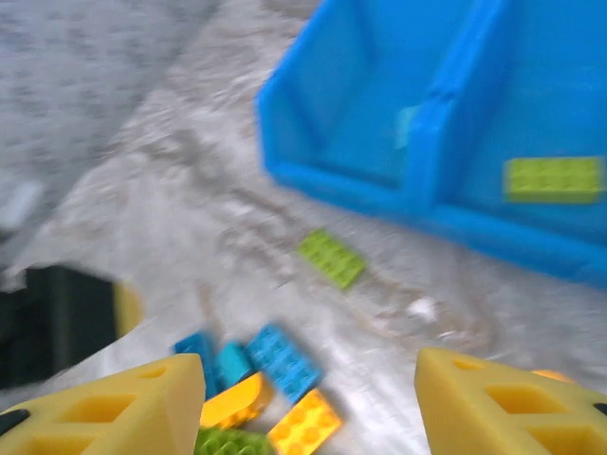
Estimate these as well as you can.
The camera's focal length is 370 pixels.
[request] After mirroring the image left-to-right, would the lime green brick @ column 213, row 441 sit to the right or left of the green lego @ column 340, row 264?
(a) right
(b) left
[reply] a
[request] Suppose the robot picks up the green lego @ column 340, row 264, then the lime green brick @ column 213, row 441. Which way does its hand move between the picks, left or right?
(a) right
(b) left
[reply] b
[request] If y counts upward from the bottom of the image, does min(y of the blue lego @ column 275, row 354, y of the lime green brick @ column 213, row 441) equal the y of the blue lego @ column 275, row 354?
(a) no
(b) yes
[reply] a
